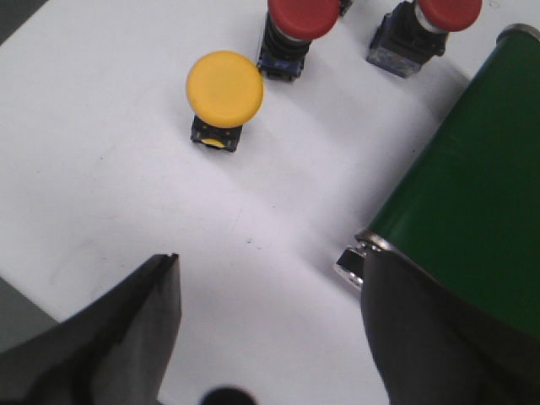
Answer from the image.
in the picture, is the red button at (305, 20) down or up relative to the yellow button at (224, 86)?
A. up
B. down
A

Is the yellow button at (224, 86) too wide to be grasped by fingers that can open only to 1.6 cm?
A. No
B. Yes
B

